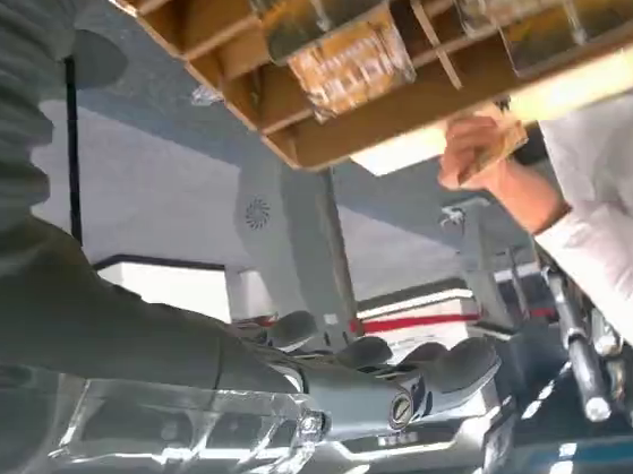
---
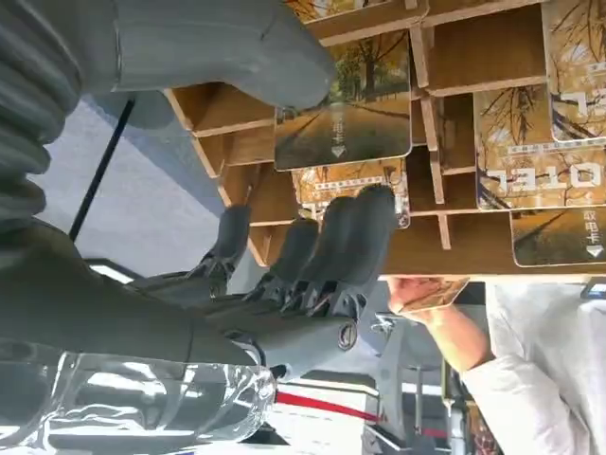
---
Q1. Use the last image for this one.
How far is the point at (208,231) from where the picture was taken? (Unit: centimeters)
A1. 209.2 cm from the camera.

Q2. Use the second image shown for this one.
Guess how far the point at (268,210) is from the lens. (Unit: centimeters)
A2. It's 22.5 cm away.

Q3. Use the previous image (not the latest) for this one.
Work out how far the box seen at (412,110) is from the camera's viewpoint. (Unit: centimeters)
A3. The box seen at (412,110) sits about 26.1 cm away.

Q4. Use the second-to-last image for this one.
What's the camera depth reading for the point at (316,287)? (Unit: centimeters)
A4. 136.1 cm, roughly.

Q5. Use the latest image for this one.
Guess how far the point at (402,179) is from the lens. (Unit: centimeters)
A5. 18.9 cm or so.

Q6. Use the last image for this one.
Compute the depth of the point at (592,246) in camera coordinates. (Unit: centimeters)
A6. About 15.4 cm from the camera.

